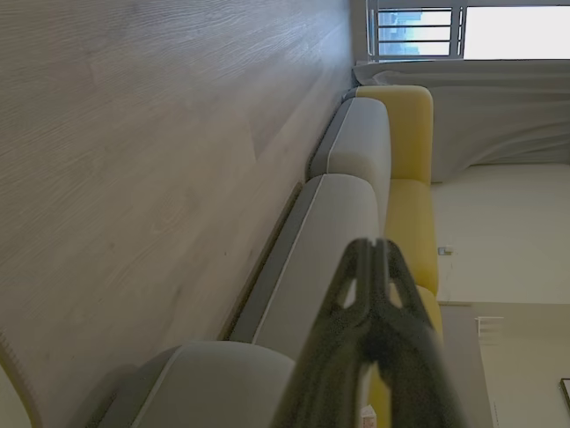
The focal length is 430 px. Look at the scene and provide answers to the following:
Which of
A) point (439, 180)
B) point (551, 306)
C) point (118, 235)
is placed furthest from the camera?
point (439, 180)

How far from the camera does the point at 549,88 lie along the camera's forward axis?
3.339m

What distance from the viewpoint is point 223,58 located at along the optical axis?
3.981 ft

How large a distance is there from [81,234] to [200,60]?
54.3 cm

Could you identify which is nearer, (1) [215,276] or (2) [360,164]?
(1) [215,276]

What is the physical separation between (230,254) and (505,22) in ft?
11.065

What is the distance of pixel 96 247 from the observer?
77.1cm

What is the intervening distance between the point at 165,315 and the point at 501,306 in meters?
2.030

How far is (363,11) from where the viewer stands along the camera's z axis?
136.72 inches

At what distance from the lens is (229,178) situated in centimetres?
126.5

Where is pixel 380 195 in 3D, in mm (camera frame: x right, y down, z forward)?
(464, -90, 2081)

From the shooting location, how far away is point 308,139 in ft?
6.959

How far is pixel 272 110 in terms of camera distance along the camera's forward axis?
1596mm

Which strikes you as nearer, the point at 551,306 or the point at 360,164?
the point at 360,164

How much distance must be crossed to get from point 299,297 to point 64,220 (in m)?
0.672

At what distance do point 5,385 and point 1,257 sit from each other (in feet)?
0.702

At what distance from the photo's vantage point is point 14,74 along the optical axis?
615 mm

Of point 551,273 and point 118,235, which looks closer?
point 118,235

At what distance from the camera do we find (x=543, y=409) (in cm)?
201.4

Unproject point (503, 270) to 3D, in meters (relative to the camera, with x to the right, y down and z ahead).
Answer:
(1.374, 0.369, 2.531)

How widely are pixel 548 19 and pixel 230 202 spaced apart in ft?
11.467

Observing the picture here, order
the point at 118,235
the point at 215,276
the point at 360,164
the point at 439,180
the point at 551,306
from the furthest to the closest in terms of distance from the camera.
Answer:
the point at 439,180
the point at 551,306
the point at 360,164
the point at 215,276
the point at 118,235

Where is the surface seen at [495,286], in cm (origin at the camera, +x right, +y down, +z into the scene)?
(125.8, 44.7, 241.8)
